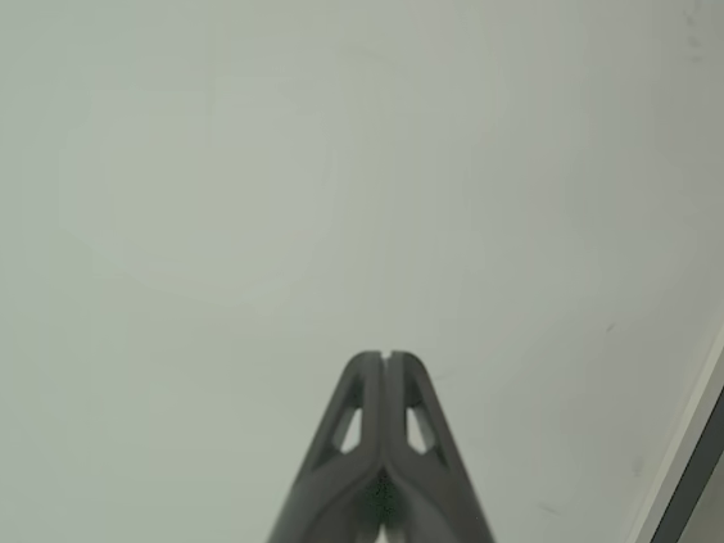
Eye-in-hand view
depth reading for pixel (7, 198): 23 inches.
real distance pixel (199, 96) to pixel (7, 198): 8 inches.
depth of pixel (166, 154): 22 inches.
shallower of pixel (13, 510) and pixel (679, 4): Pixel (679, 4).
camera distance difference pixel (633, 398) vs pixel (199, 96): 6 inches.
